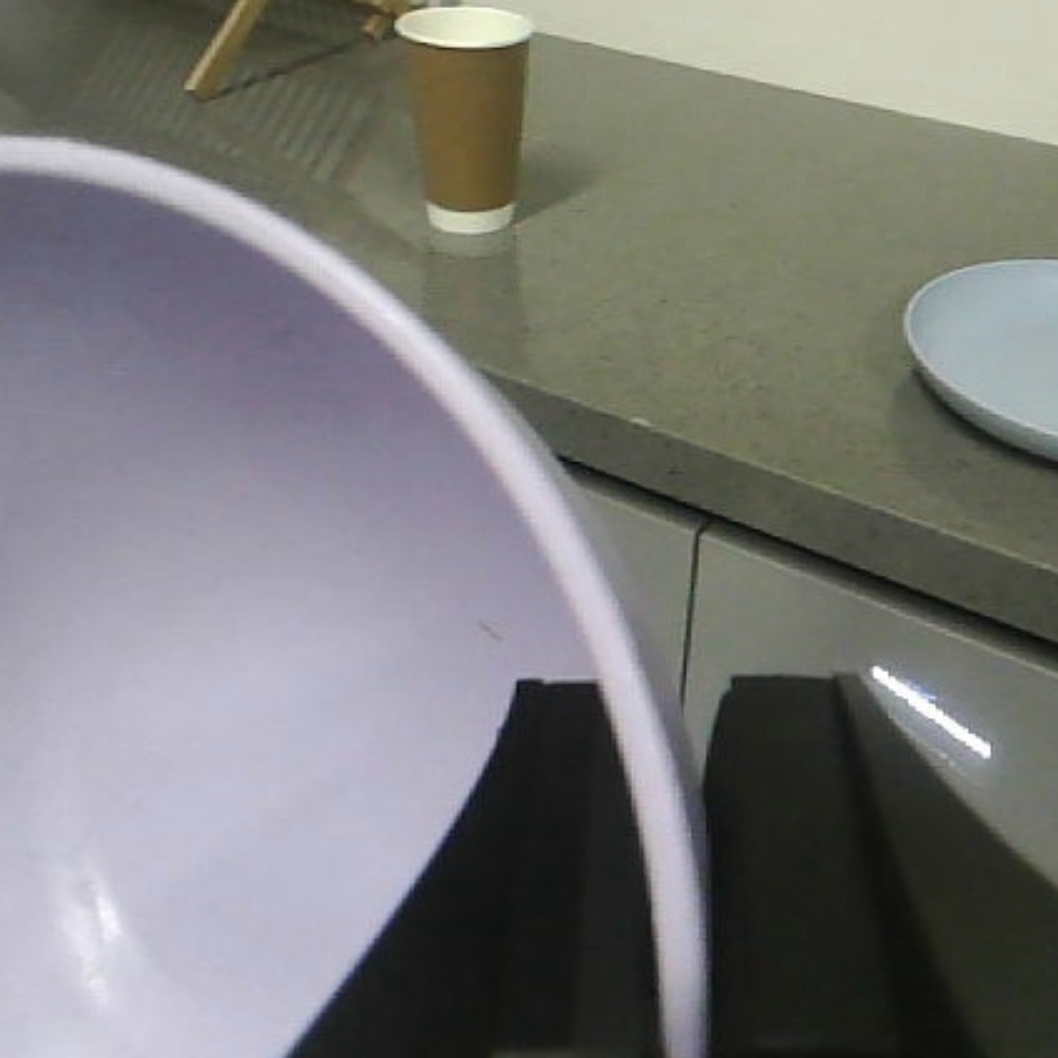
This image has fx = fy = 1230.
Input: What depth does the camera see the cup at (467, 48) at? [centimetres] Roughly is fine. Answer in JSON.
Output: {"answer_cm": 76}
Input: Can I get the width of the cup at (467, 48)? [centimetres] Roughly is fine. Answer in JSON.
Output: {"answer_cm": 7}
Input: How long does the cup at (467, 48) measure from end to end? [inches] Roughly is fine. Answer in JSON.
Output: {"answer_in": 6}
